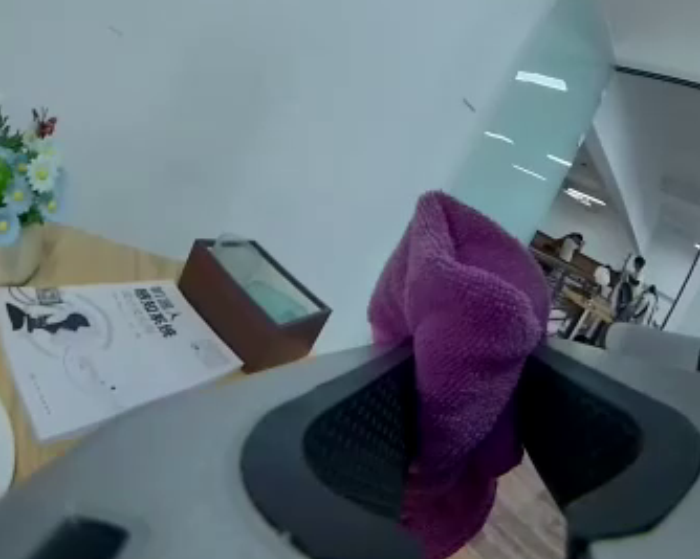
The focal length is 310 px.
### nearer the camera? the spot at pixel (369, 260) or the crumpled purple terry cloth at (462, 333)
the crumpled purple terry cloth at (462, 333)

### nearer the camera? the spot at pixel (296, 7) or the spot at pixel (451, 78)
the spot at pixel (296, 7)

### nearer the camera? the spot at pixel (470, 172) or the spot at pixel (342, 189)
the spot at pixel (342, 189)

